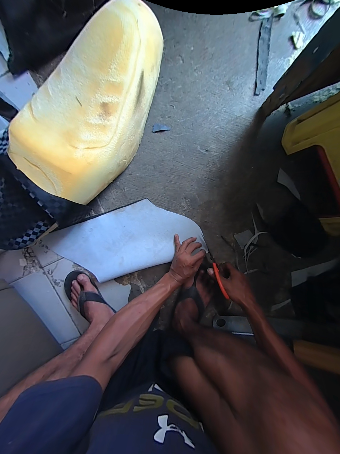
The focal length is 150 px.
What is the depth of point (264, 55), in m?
0.446
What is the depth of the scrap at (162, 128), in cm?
48.7
